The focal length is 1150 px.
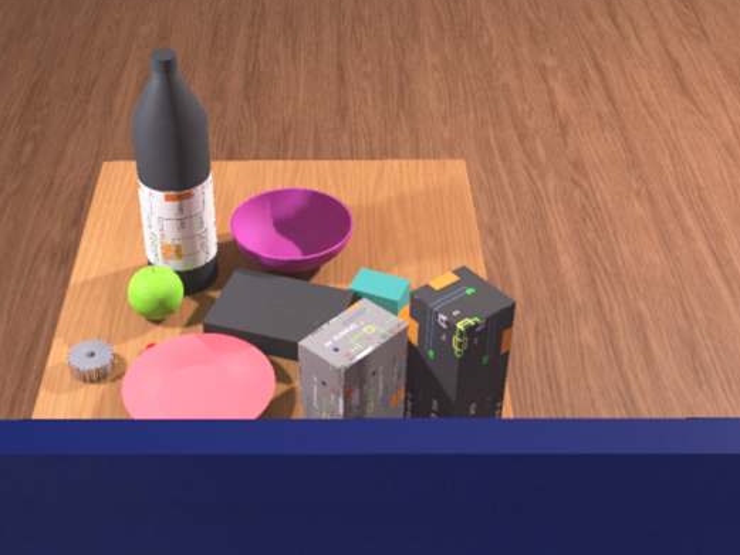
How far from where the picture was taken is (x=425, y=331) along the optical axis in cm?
110.5

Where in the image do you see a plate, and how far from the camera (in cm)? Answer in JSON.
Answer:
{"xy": [199, 379], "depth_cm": 129.7}

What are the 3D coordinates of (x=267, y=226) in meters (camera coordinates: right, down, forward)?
(-0.136, -0.068, 1.520)

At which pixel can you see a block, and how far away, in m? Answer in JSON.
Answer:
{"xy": [381, 290], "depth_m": 1.388}

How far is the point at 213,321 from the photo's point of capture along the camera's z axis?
4.382ft

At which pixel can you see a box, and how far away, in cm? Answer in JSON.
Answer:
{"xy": [354, 366], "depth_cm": 109.6}

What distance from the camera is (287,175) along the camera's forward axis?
1639 millimetres

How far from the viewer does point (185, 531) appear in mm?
494

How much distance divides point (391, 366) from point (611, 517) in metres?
0.660

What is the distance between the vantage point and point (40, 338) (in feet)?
7.707

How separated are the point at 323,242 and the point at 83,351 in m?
0.359

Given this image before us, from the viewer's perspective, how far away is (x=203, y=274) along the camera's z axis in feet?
4.642

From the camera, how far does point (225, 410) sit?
4.133 feet

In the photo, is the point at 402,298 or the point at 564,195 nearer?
the point at 402,298

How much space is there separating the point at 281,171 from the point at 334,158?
4.190ft

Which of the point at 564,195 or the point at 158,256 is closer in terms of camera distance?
the point at 158,256

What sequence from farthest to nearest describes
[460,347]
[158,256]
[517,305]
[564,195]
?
[564,195] → [517,305] → [158,256] → [460,347]

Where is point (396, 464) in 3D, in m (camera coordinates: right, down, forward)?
(0.011, 0.076, 0.472)

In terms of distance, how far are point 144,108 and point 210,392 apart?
328mm

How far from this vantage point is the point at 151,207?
134.6cm
